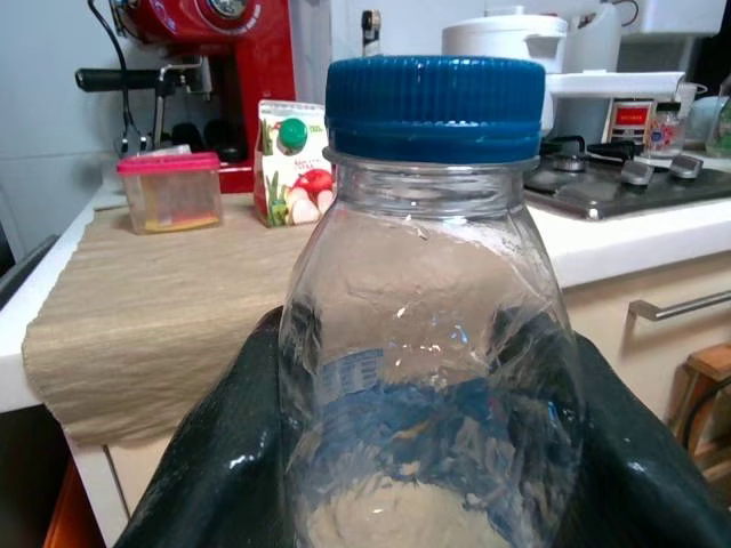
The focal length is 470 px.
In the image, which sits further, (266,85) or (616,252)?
(266,85)

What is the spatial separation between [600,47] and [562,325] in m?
0.91

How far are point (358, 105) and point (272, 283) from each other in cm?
26.9

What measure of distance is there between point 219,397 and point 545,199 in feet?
1.59

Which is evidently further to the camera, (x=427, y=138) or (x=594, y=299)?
(x=594, y=299)

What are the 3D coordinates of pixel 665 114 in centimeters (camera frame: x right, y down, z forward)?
(50.5, -27.6, 77.9)

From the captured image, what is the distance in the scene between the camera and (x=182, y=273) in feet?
1.15

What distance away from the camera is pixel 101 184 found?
0.73m

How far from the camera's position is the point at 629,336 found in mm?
476

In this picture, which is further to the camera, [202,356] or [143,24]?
[143,24]

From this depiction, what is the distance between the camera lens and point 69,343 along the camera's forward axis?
0.26 m

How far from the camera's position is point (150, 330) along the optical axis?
0.884 feet

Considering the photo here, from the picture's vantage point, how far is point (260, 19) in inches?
21.03

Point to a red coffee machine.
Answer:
[223,69]

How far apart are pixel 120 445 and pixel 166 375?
6.4 centimetres

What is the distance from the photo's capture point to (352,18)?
30.90 inches

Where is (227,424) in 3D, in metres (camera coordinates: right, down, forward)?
(-0.018, 0.020, 0.062)

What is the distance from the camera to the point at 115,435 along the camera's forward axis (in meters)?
0.28
